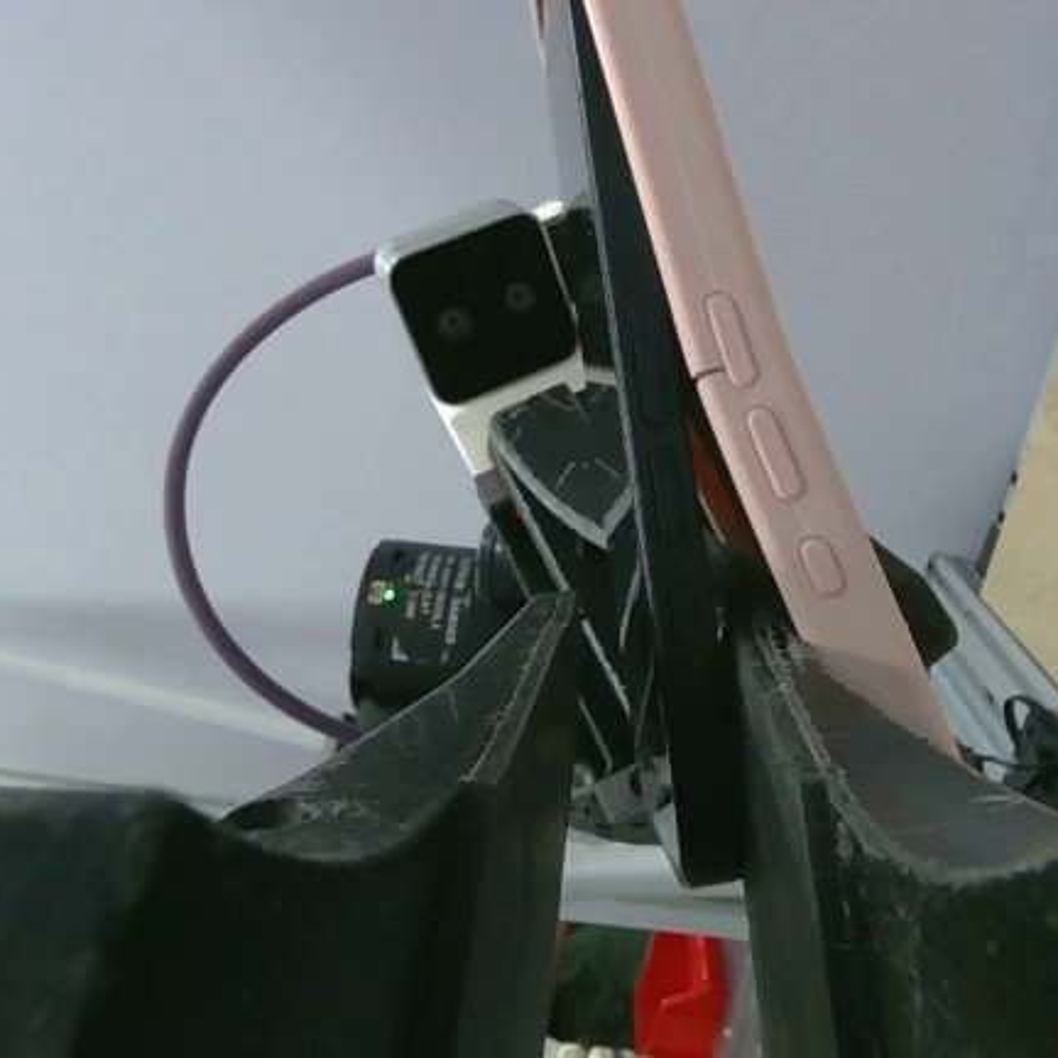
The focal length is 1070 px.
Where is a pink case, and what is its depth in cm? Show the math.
Location: (760, 415)
Edges: (682, 343), (774, 310)
Apparent span = sqrt((774 - 682)**2 + (343 - 310)**2) = 98 px
True span ~ 1.2 cm
Distance from the camera = focal length * true span / apparent span = 1070 * 1.2 / 98 = 13.1 cm
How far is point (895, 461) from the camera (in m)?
0.762
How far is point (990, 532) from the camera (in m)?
0.773
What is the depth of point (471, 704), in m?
0.099
